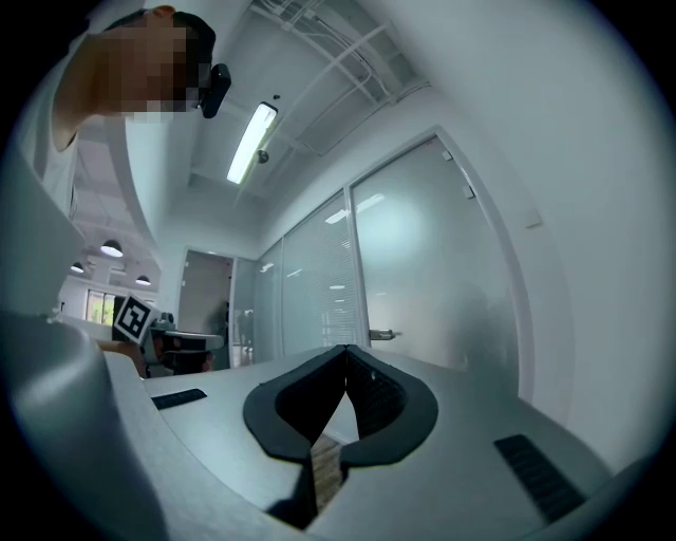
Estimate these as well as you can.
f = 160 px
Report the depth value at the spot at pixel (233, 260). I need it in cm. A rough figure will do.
The camera is 270 centimeters from the spot at pixel (233, 260).
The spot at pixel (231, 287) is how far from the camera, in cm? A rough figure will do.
Somewhere near 256 centimeters.
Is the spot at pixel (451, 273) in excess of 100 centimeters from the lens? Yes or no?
No.
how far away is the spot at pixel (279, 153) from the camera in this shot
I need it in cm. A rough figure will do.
I'd say 215 centimeters.
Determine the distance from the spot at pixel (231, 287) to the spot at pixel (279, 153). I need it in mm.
Looks like 2451 millimeters.
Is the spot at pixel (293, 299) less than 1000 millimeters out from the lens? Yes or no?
No.
